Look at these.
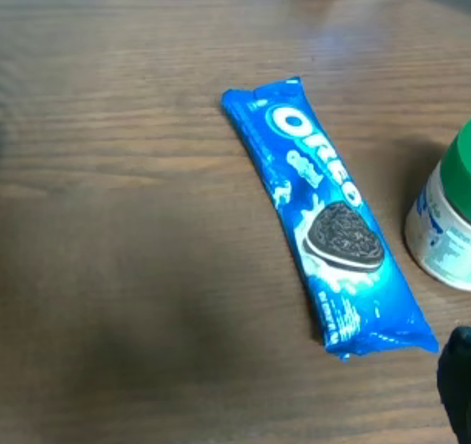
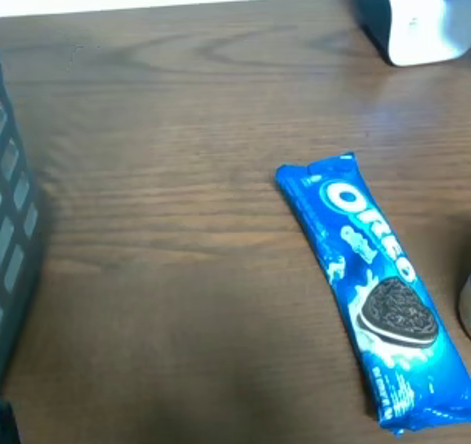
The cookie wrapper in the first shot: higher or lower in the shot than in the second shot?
higher

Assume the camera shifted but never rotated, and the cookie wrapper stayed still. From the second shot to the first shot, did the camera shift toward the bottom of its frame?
yes

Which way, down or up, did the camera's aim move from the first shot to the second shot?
up

